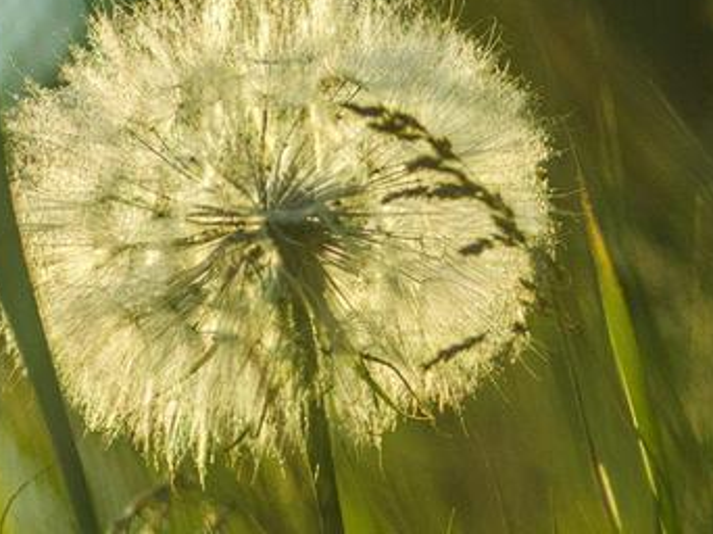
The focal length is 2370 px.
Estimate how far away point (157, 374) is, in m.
0.310
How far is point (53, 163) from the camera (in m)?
0.322
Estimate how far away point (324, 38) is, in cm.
32.2
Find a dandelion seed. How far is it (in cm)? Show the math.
Position in the image: (280, 213)
Edge pixels: (30, 255), (543, 176)
Span in the image = sqrt((543 - 30)^2 + (255 - 176)^2) = 519 px
Physical span ≈ 7.0 cm
Distance from the camera = focal length * physical span / span in the image = 2370 * 7.0 / 519 = 32.0 cm
